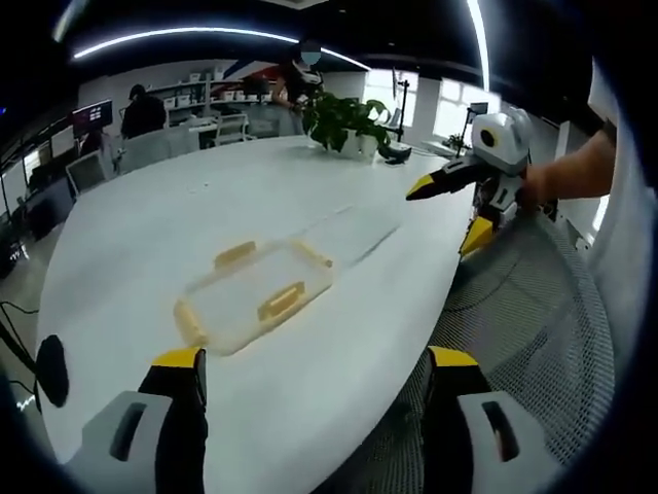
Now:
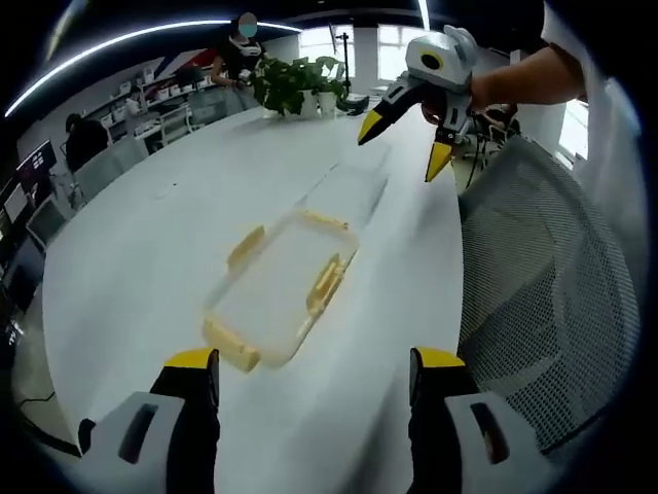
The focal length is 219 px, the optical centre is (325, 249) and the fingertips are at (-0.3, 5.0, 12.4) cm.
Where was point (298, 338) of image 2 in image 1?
[244, 340]
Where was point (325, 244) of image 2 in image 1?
[297, 270]
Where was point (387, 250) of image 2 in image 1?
[357, 294]
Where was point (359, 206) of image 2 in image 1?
[351, 249]
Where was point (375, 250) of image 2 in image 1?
[346, 291]
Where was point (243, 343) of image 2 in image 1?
[198, 326]
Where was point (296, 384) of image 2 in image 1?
[229, 376]
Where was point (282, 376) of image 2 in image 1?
[218, 364]
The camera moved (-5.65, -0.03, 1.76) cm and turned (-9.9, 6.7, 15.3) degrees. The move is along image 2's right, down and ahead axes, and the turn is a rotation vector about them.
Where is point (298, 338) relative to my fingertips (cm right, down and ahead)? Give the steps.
In image 1: (244, 340)
Lens distortion: too large to triangulate
Depth by eye ~ 18.0 cm
Right of the camera ~ -2.3 cm
Down from the camera ~ 7.8 cm
Offset = (right, down, depth) - fingertips = (-2.3, 7.8, 18.0) - (-0.3, 5.0, 12.4) = (-2.0, 2.8, 5.6) cm
Between the fingers? no
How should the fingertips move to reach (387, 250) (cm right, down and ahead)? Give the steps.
In image 1: (357, 294)
Lens distortion: small
Without the rotation = (357, 294) rotated by (9.9, -6.7, -15.3) degrees = (337, 249)
Disparity in x = 337 - 387 = -50 px
Pixels from centre = 337 - 325 = 12 px
Depth = (focal length * move right - pixels from centre * move ahead) / disparity = (219 * (-5.65) - 12 * 1.76) / (-50) = (-1237.35 - 21.12) / (-50) = -1258.47 / (-50) = 25.2 cm
Right of the camera ~ 7.3 cm
Down from the camera ~ 0.2 cm
Offset = (right, down, depth) - fingertips = (7.3, 0.2, 25.2) - (-0.3, 5.0, 12.4) = (7.6, -4.8, 12.8) cm
Between the fingers? no
